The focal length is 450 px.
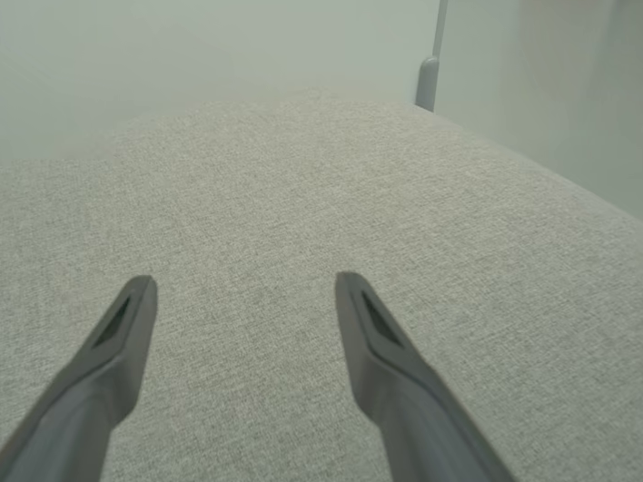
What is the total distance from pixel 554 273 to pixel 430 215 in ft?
0.240

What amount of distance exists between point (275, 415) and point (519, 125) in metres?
1.483

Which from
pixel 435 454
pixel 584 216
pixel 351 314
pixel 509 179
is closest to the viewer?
pixel 435 454

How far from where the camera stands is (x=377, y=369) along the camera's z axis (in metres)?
0.085

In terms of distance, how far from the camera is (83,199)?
11.80 inches

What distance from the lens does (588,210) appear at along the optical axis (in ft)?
1.055

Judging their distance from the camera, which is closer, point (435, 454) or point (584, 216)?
point (435, 454)

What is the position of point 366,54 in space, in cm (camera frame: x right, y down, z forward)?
(8.2, -35.5, 89.1)

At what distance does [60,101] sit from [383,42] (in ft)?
1.968

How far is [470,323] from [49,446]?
0.209 metres

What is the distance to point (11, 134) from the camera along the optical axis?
2.094ft

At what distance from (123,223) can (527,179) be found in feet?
0.919

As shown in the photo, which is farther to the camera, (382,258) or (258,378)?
(382,258)

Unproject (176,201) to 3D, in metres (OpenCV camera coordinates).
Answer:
(-0.099, -0.027, 0.298)

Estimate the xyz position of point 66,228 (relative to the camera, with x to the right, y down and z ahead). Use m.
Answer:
(-0.168, -0.009, 0.272)

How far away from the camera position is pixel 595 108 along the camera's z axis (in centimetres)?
162.4

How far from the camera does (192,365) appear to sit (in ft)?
0.657

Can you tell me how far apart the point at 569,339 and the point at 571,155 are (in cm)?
129.8

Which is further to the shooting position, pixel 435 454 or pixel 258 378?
pixel 258 378

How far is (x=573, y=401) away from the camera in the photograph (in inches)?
8.28

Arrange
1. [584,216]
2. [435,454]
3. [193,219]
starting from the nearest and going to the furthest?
[435,454] → [193,219] → [584,216]

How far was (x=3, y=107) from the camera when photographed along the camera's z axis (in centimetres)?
61.1

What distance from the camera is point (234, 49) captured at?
0.754m
